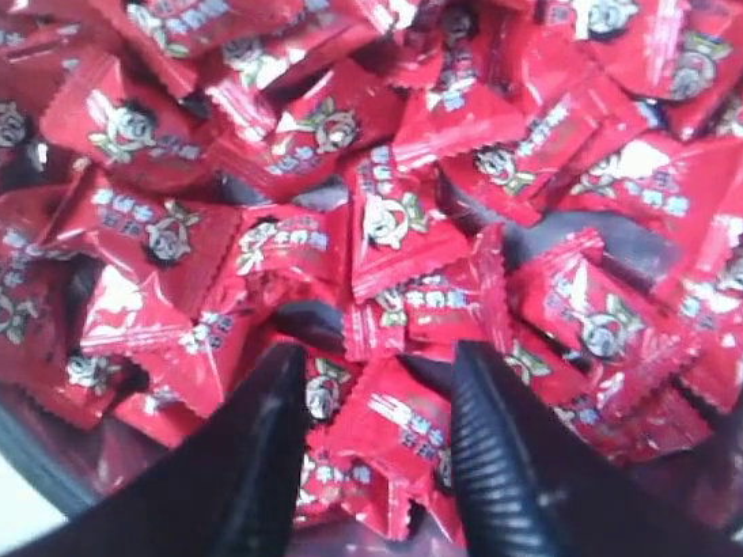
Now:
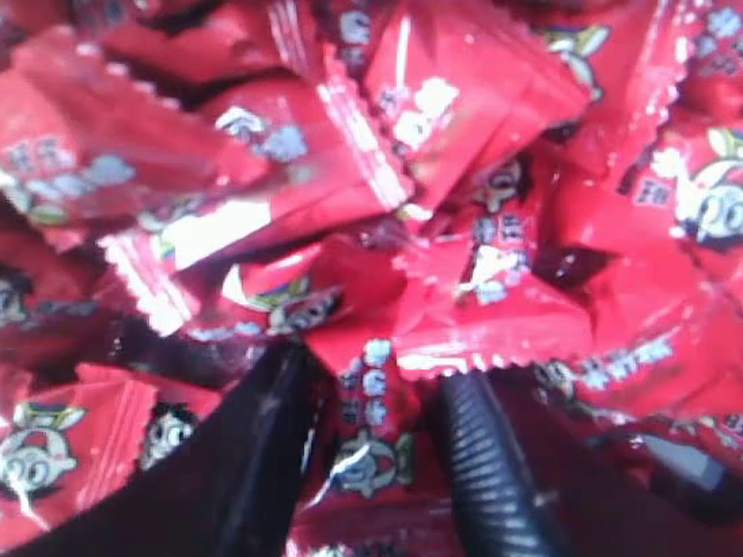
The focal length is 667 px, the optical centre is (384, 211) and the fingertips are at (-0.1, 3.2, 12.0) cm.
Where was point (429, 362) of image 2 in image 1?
[418, 157]
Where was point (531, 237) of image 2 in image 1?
[479, 65]
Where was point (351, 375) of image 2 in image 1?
[363, 167]
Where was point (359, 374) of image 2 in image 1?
[369, 167]
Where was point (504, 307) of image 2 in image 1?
[463, 112]
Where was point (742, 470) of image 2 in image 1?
[643, 207]
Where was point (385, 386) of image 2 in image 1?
[390, 174]
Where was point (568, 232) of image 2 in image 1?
[506, 62]
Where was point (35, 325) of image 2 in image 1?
[160, 152]
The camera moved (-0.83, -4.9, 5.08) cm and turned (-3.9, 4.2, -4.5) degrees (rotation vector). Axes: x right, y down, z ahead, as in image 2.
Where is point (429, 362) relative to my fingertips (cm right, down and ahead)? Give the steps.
Same point in image 1: (418, 157)
Lens distortion: small
Corrected for the turn = (418, 157) rotated by (3.9, -4.2, 4.5) degrees = (375, 112)
Shift in y = 112 - 362 = -250 px
Pixels from centre = 112 - 211 = -99 px
Depth = (focal length * move down - pixels from centre * move ahead) / shift = (667 * (-4.9) - (-99) * 5.08) / (-250) = (-3268.3 - (-502.92)) / (-250) = -2765.38 / (-250) = 11.1 cm
Right of the camera = (x - centre x) * depth / focal length = (429 - 384) * 11.1 / 667 = 0.7 cm
Down from the camera = (y - centre y) * depth / focal length = (362 - 211) * 11.1 / 667 = 2.5 cm
From the fingertips = (right, down, depth) - fingertips = (0.7, 2.5, 11.1) - (-0.1, 3.2, 12.0) = (0.8, -0.7, -0.9) cm
Between the fingers? yes
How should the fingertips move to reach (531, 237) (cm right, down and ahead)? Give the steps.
Same point in image 1: (479, 65)
Lens distortion: small
Corrected for the turn = (479, 65) rotated by (3.9, -4.2, 4.5) degrees = (444, 24)
Shift in y = 24 - 237 = -213 px
Pixels from centre = 24 - 211 = -187 px
Depth = (focal length * move down - pixels from centre * move ahead) / shift = (667 * (-4.9) - (-187) * 5.08) / (-213) = (-3268.3 - (-949.96)) / (-213) = -2318.34 / (-213) = 10.9 cm
Right of the camera = (x - centre x) * depth / focal length = (531 - 384) * 10.9 / 667 = 2.4 cm
Down from the camera = (y - centre y) * depth / focal length = (237 - 211) * 10.9 / 667 = 0.4 cm
From the fingertips = (right, down, depth) - fingertips = (2.4, 0.4, 10.9) - (-0.1, 3.2, 12.0) = (2.5, -2.8, -1.1) cm
Between the fingers? no
